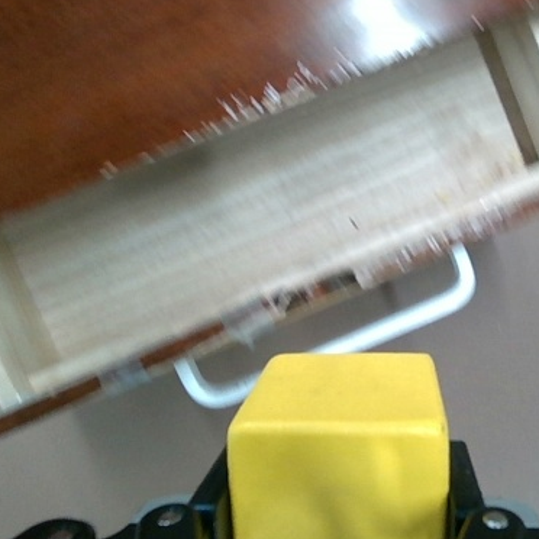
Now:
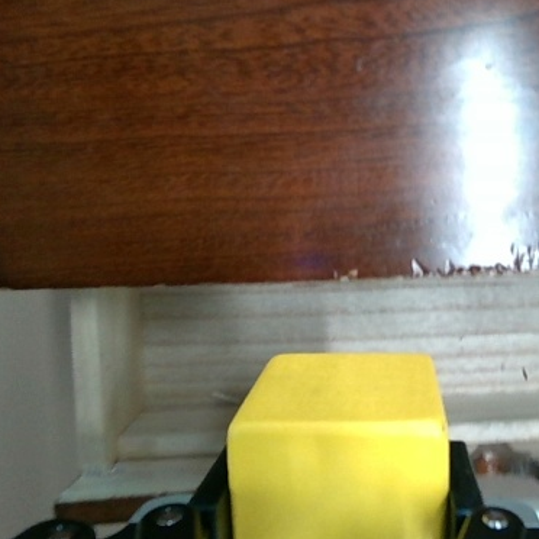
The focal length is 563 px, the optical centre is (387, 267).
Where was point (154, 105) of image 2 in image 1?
out of view
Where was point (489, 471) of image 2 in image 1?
[313, 292]
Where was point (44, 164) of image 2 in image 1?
out of view
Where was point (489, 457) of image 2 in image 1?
[314, 283]
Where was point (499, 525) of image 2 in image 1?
on the gripper
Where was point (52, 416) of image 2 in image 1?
[36, 425]
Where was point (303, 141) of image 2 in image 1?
[30, 87]
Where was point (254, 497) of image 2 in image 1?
moved
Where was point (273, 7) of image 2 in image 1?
out of view
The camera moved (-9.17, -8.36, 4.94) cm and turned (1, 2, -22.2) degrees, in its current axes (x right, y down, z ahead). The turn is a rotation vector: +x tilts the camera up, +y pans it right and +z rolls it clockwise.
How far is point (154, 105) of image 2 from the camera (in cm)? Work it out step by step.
Match in image 1: out of view, so can't triangulate
Estimated depth: about 17.5 cm
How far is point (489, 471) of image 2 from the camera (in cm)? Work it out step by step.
Match in image 1: (313, 292)
Lens distortion: small
With the camera's turn undone = (313, 292) rotated by (-1, -2, 22.2) degrees = (287, 268)
Disparity in y = 268 - 471 = -203 px
Pixels from centre = 268 - 267 = 1 px
Depth = (focal length * move down - pixels from centre * move ahead) / disparity = (563 * (-8.36) - 1 * 4.94) / (-203) = (-4706.68 - 4.94) / (-203) = -4711.62 / (-203) = 23.2 cm
